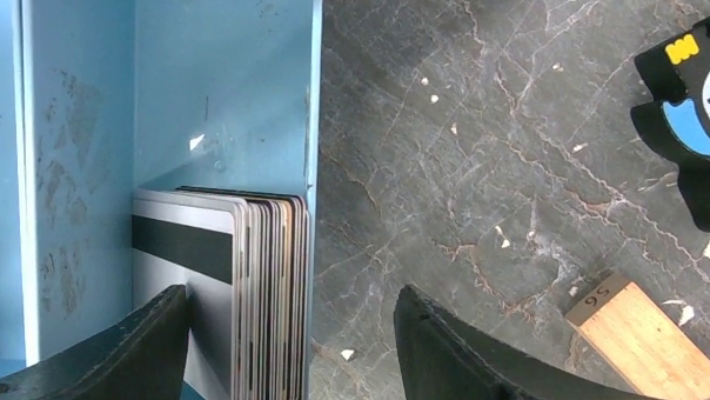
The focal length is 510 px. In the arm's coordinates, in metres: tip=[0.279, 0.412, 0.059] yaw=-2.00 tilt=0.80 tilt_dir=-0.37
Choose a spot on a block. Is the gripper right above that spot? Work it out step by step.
Block: pixel (620, 320)
Going straight down, the gripper lands at: (291, 294)
Gap right in the picture ≈ 0.114 m
Gap up in the picture ≈ -0.015 m
Picture right, in the arm's axes = (cos(yaw), sin(yaw)) = (cos(-2.00), sin(-2.00)) = (-0.416, -0.909)
Picture up, in the arm's axes = (-sin(yaw), cos(yaw)) = (0.909, -0.416)
Move = gap right · picture right + gap up · picture up = 0.114 · (-0.416, -0.909) + (-0.015) · (0.909, -0.416) = (-0.061, -0.097) m
Target = tip + move = (0.279, 0.412) + (-0.061, -0.097) = (0.218, 0.315) m
Distance to move = √((-0.061)² + (-0.097)²) = 0.115 m
Lined up (within 0.02 m)? 0.115 ≥ 0.02, so no
